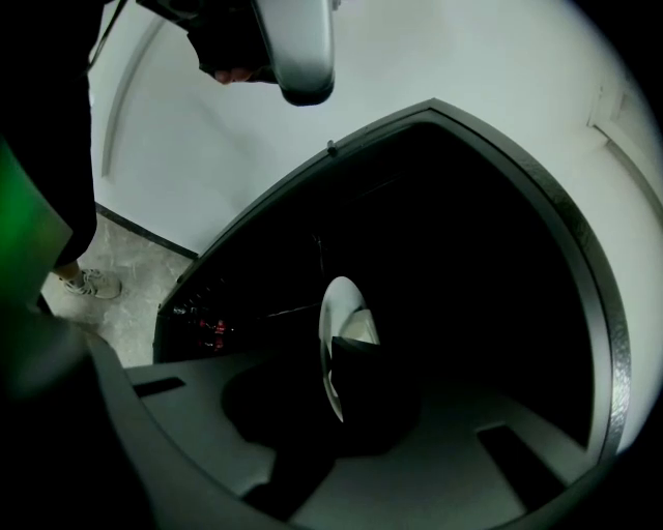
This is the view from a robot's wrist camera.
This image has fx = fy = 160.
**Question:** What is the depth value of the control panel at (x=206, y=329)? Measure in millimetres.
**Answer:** 478 millimetres

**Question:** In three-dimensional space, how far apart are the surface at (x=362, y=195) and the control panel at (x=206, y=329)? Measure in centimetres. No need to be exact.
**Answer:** 69 centimetres

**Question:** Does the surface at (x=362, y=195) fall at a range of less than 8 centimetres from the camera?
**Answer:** no

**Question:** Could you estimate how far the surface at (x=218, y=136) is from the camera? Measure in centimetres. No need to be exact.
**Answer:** 27 centimetres

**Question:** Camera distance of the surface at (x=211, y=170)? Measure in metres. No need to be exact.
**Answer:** 0.34 metres

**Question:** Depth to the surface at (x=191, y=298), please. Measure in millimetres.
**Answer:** 344 millimetres

